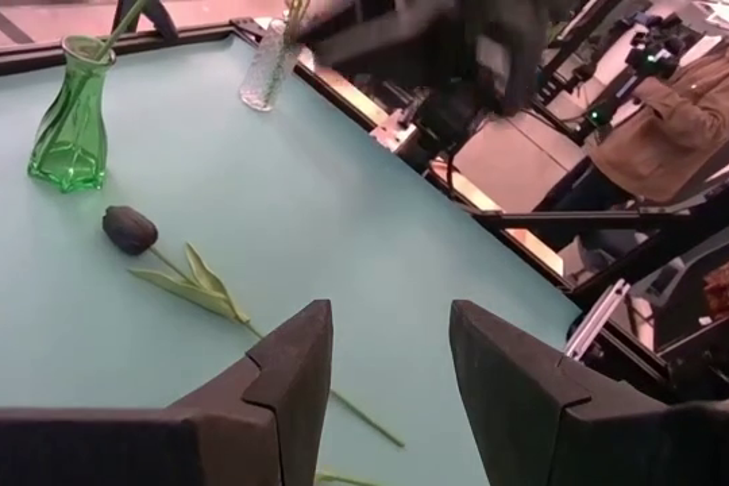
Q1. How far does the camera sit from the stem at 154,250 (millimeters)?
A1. The stem at 154,250 sits about 395 mm away.

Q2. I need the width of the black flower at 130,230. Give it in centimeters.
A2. Approximately 4.5 cm.

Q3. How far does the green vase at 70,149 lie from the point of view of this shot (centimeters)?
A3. That's 37.0 cm.

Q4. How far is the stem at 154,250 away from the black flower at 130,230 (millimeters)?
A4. I'd say 35 mm.

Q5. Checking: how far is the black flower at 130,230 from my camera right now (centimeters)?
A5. 36.5 cm from the camera.

